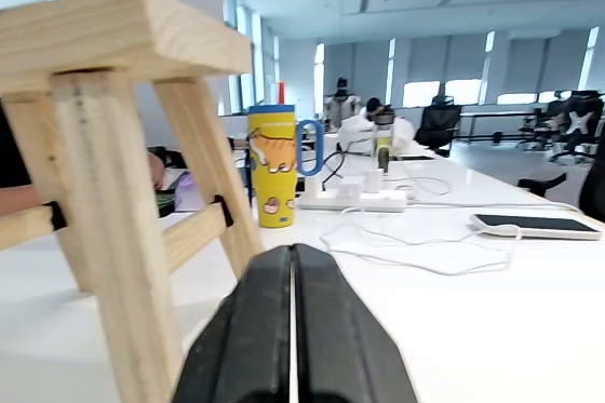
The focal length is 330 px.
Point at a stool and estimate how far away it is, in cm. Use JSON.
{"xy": [63, 59], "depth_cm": 12.2}
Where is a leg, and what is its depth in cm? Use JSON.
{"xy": [96, 113], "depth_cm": 13.2}
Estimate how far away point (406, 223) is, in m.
0.588
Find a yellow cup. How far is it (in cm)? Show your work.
Position in the image: (273, 129)
Edges: (283, 105), (292, 222)
Size in pixels = √((292 − 283)² + (222 − 105)²) = 117 px
Real size ≈ 19.8 cm
Depth = focal length × real size ÷ size in pixels = 330 × 19.8 ÷ 117 = 55.8 cm
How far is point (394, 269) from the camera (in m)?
0.412
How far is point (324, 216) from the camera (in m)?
0.652
